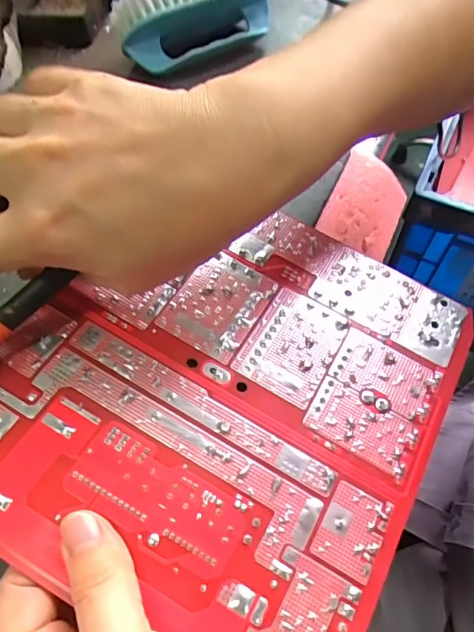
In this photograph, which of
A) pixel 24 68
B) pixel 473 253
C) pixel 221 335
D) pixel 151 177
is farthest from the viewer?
pixel 473 253

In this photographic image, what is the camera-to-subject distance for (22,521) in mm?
170

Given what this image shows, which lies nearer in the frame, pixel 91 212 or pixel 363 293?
pixel 91 212

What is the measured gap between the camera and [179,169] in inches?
6.75

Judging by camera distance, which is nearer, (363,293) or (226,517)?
(226,517)

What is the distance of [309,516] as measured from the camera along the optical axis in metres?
0.185

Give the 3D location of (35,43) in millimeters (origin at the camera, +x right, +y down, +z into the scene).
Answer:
(-160, -217, 404)

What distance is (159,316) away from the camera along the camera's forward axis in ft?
0.722

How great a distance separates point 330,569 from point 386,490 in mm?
40

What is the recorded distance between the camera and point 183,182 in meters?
0.172

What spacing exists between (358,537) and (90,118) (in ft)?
0.602

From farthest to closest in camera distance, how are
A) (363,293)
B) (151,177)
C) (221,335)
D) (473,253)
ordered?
(473,253) → (363,293) → (221,335) → (151,177)

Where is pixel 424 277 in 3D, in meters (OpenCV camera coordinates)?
(0.244, -0.050, 0.629)

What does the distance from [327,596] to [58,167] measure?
179mm

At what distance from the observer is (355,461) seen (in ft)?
0.652

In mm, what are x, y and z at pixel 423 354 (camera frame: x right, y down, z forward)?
(90, 19, 230)

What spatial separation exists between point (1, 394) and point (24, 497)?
0.043 meters

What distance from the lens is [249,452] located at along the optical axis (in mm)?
195

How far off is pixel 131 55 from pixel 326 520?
0.346m

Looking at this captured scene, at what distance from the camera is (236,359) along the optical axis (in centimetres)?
21.6

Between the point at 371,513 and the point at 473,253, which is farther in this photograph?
the point at 473,253

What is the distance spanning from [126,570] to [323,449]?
0.089m

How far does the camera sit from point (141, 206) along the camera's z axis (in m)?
0.172
